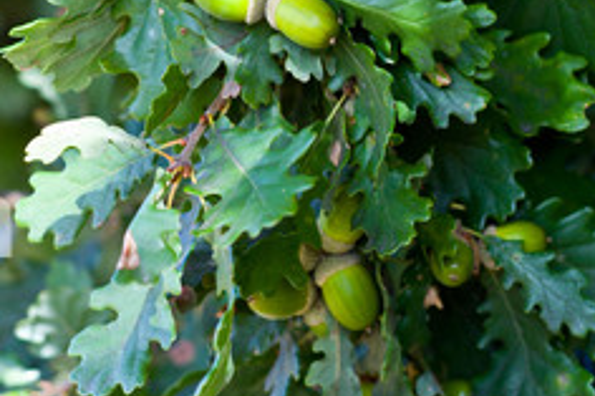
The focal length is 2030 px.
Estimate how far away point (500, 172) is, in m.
0.748
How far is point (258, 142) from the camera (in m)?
0.683
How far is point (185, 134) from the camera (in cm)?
72.8
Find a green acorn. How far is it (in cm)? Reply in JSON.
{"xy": [349, 291], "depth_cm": 73.1}
